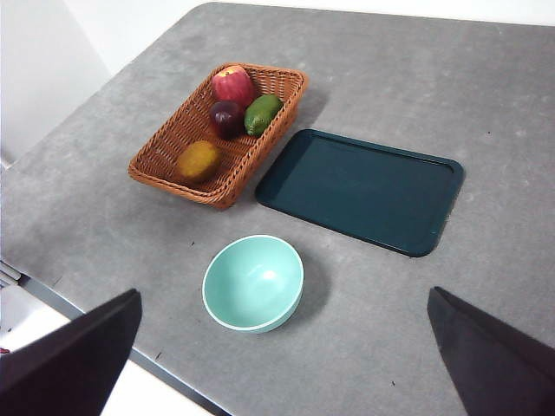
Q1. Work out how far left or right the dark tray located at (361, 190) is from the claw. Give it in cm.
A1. About 11 centimeters to the right.

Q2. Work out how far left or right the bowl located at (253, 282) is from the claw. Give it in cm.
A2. About 4 centimeters to the left.

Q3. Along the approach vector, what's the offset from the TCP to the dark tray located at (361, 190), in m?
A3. 0.42 meters ahead.

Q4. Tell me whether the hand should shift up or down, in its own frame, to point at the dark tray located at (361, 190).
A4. It's down in the gripper's frame.

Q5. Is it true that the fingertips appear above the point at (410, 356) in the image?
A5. Yes.

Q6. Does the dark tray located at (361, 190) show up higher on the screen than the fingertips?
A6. Yes.

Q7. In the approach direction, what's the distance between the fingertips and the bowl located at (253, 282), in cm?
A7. Estimated 32 centimeters.

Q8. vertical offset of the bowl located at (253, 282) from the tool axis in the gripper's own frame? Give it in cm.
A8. Move 20 centimeters down.

